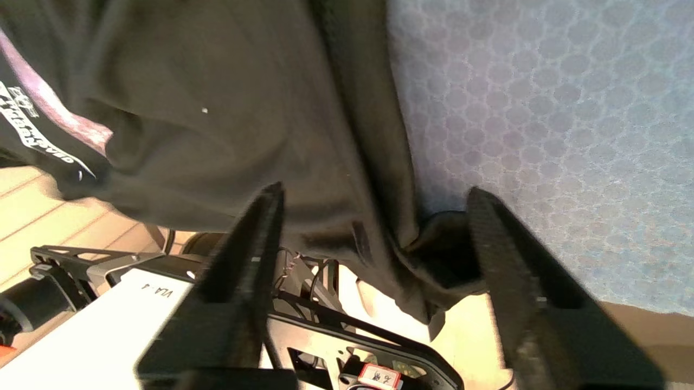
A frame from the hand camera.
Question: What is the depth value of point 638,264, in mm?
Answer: I'd estimate 128 mm.

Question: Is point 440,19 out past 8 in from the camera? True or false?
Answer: False.

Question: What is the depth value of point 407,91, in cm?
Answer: I'd say 13.1 cm.

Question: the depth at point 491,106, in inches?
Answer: Roughly 4.8 in from the viewpoint.

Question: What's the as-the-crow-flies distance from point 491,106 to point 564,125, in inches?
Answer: Around 0.9 in, point to point.

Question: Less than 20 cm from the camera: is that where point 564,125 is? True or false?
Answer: True.

